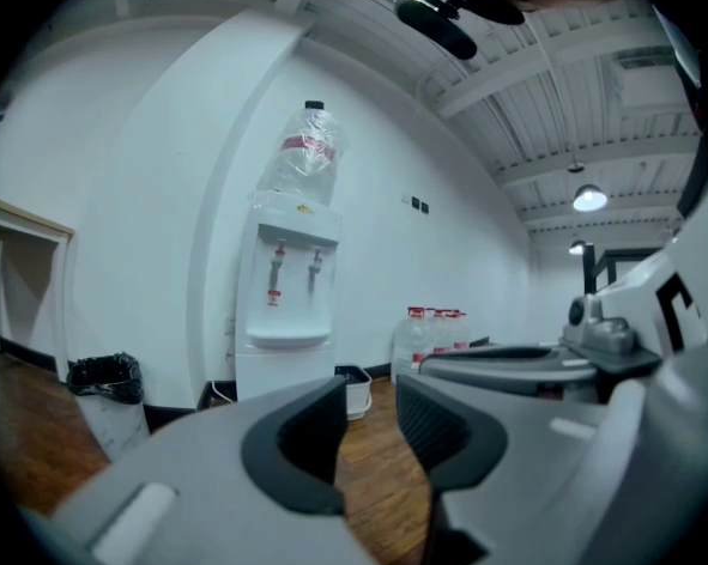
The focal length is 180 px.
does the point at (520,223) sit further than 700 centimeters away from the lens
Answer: No.
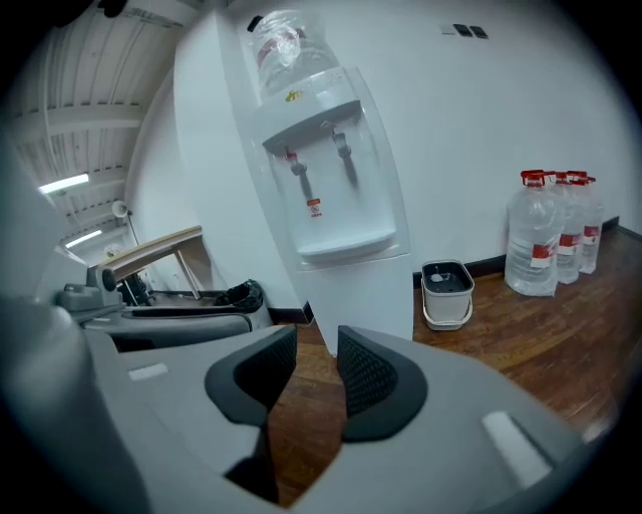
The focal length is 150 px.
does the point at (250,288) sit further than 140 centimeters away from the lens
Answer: No.
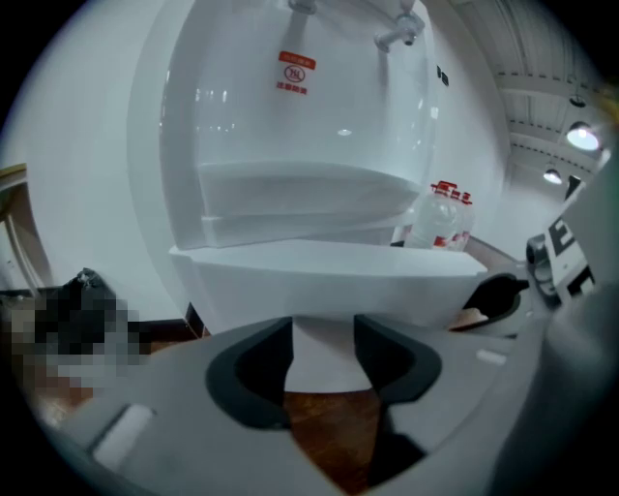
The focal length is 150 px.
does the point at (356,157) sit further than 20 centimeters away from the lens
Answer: No.
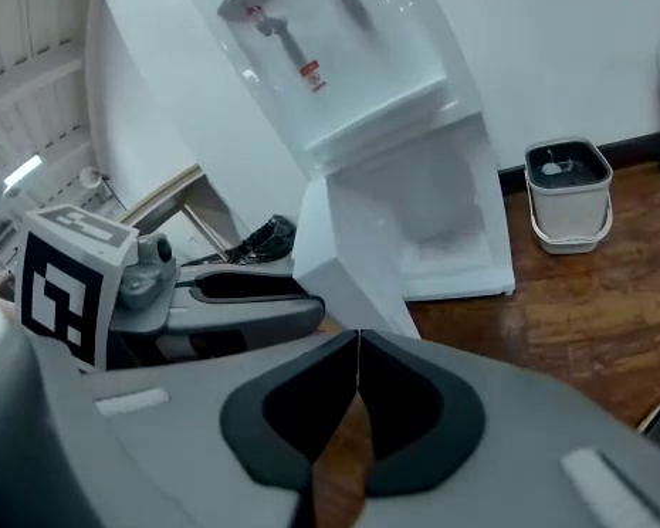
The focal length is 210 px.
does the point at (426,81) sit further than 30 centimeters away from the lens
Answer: No.
